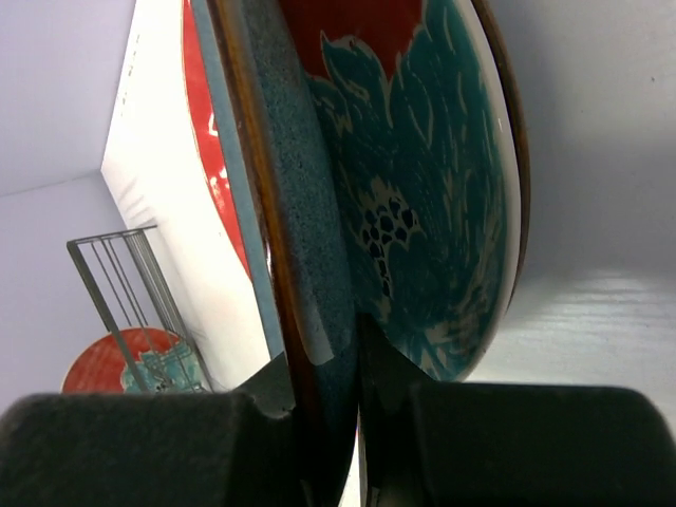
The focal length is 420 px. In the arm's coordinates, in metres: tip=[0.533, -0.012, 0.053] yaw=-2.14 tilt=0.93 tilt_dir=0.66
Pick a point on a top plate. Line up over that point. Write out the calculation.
Top plate: at (423, 211)
Where the gripper would land: (407, 283)
Offset right in the image ≈ 0.004 m
Offset up in the image ≈ 0.035 m
Image right, in the arm's axes = (cos(yaw), sin(yaw)) = (cos(-2.14), sin(-2.14)) = (-0.539, -0.842)
Image up, in the arm's axes = (-sin(yaw), cos(yaw)) = (0.842, -0.539)
Move = offset right * image right + offset up * image up = 0.004 * (-0.539, -0.842) + 0.035 * (0.842, -0.539) = (0.027, -0.022) m
New position = tip + move = (0.533, -0.012) + (0.027, -0.022) = (0.560, -0.034) m
Length of the move = sqrt(0.027^2 + (-0.022)^2) = 0.035 m
Lined up before moving (within 0.02 m)? 0.035 >= 0.02, so no
